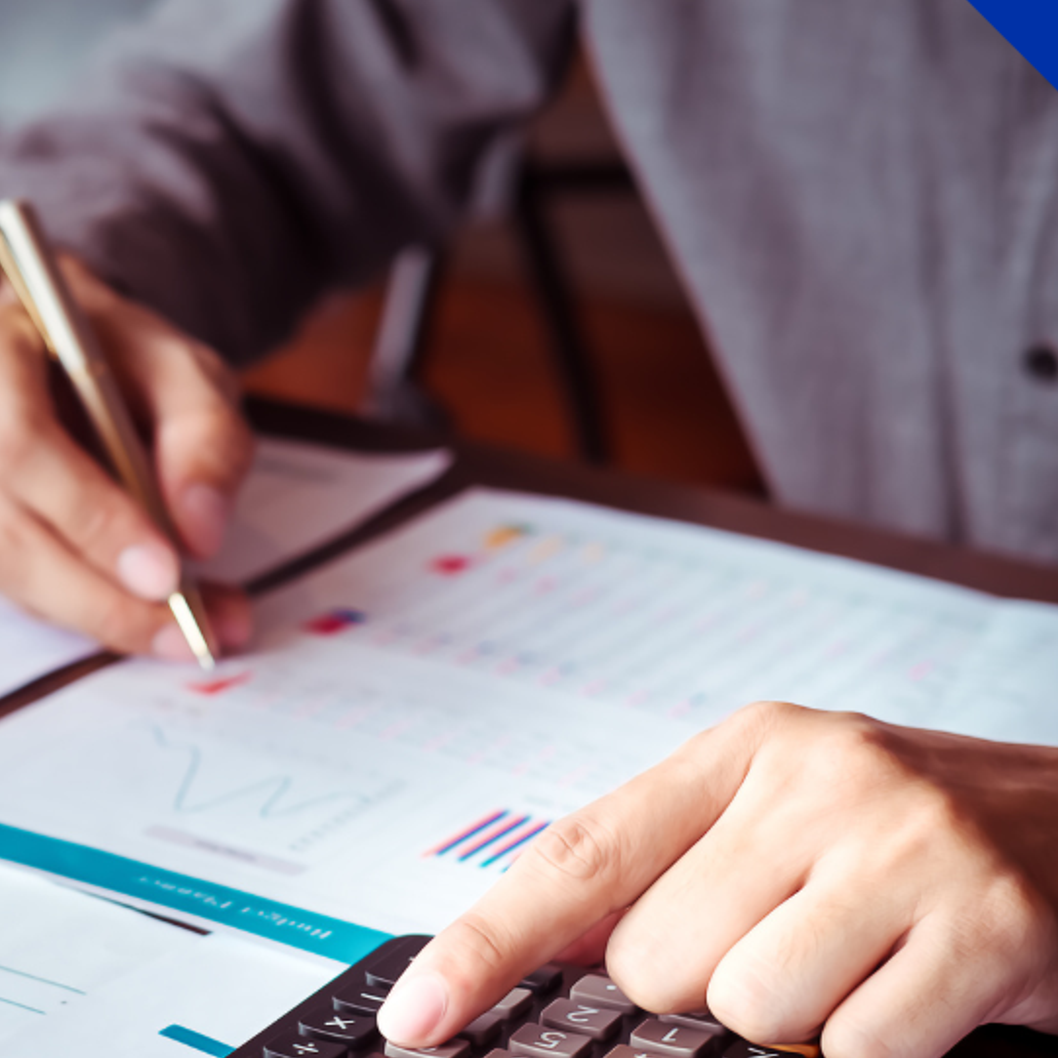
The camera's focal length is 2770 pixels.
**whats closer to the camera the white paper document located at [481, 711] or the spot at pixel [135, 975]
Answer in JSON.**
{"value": "spot at pixel [135, 975]"}

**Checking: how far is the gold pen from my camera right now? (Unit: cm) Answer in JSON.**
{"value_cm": 67.6}

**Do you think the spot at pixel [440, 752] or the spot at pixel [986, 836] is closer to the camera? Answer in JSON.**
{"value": "spot at pixel [986, 836]"}

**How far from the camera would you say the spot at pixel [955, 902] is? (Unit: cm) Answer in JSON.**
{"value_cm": 47.8}

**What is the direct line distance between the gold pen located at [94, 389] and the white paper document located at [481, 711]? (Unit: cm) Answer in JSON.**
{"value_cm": 13.0}

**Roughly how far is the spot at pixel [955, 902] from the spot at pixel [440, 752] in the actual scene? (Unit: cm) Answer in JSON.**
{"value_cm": 15.1}

